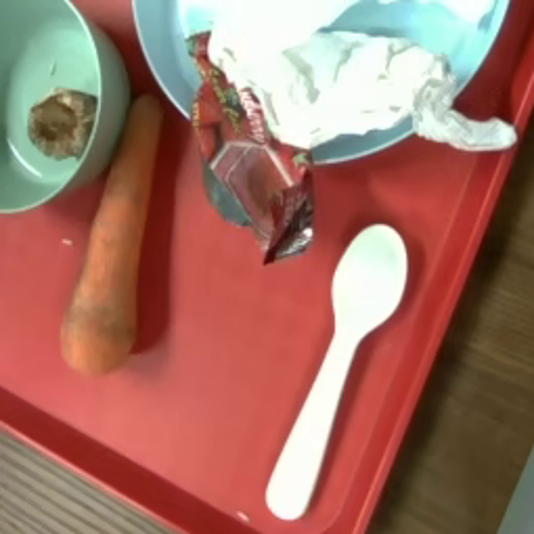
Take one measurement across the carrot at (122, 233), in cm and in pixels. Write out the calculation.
Physical size ~ 14.3 cm
Endpoints: (88, 374), (156, 99)
Size in pixels = sqrt((156 - 88)**2 + (374 - 99)**2) = 283 px
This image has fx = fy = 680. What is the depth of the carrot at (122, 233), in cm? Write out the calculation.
Distance = focal length * physical size / size in pixels = 680 * 14.3 / 283 = 34.4 cm
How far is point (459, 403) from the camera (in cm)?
31.9
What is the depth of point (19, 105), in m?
0.39
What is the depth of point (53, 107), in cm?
34.8
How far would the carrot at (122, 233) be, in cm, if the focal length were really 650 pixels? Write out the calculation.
Distance = focal length * physical size / size in pixels = 650 * 14.3 / 283 = 32.8 cm
